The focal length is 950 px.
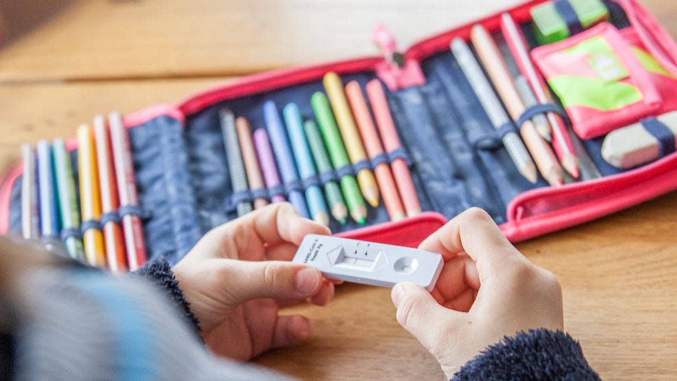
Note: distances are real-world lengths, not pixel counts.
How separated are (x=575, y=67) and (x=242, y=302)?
13.4 inches

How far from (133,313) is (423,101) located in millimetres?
535

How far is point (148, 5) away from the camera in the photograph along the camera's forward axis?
1.01 meters

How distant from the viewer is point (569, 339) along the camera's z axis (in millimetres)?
545

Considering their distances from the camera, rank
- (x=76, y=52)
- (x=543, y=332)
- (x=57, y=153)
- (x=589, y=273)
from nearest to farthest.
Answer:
(x=543, y=332), (x=589, y=273), (x=57, y=153), (x=76, y=52)

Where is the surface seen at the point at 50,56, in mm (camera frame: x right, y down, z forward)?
(-291, -135, 953)

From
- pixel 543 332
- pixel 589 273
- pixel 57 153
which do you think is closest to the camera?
pixel 543 332

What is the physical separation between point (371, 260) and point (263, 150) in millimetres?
180

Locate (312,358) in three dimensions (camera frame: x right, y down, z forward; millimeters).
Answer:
(-17, 111, 629)

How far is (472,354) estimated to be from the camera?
1.85 ft

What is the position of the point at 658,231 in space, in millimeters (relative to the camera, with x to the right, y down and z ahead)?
(223, 29, 676)

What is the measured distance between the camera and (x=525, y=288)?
58cm

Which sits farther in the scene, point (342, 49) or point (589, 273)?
point (342, 49)

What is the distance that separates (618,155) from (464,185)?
0.37 ft

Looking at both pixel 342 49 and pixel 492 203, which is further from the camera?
pixel 342 49

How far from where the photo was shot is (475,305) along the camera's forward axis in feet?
1.93

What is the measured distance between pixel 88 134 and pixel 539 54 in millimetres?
387

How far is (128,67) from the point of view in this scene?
915 mm

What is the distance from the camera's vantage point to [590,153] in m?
0.72

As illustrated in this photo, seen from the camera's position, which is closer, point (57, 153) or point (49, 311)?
point (49, 311)

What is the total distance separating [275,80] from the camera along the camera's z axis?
0.84 meters

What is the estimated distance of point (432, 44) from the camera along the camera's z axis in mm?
855

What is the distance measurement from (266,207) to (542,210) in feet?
0.65
